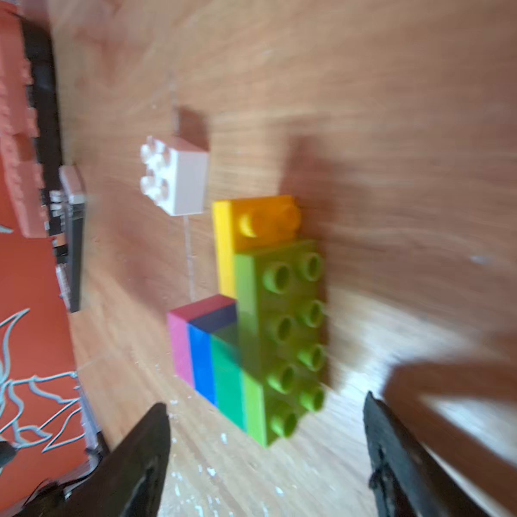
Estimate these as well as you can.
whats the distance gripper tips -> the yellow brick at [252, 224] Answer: Approximately 6.0 cm
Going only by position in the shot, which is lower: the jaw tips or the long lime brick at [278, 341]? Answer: The jaw tips
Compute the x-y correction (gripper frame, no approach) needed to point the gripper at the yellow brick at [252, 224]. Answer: Left by 0.6 cm, up by 5.2 cm
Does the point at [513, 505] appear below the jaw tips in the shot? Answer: Yes
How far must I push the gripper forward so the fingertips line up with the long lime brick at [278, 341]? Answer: Approximately 1.2 cm
